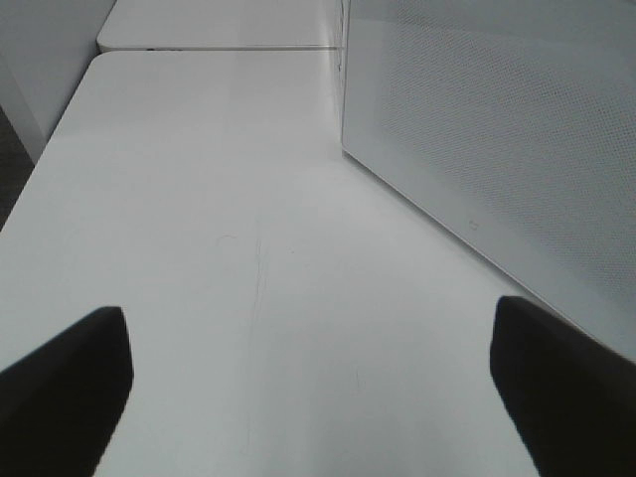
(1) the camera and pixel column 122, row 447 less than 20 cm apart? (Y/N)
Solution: N
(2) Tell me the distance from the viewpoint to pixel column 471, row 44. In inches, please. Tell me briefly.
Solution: Pixel column 471, row 44 appears at a camera distance of 13.2 in.
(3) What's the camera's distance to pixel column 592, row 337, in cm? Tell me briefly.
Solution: Pixel column 592, row 337 lies at roughly 37.4 cm from the camera.
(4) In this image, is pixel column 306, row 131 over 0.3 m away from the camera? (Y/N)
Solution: Y
